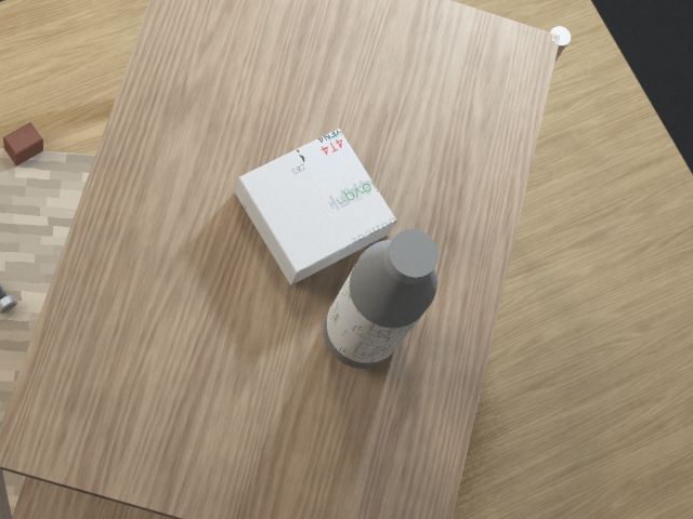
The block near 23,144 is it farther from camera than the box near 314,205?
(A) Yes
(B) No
(A) Yes
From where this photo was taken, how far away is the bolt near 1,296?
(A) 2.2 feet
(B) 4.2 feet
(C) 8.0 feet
(B) 4.2 feet
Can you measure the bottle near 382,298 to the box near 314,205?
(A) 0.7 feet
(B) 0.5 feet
(B) 0.5 feet
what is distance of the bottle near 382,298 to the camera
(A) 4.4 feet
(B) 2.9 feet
(B) 2.9 feet
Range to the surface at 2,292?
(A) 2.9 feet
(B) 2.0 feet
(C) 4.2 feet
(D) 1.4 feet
(C) 4.2 feet
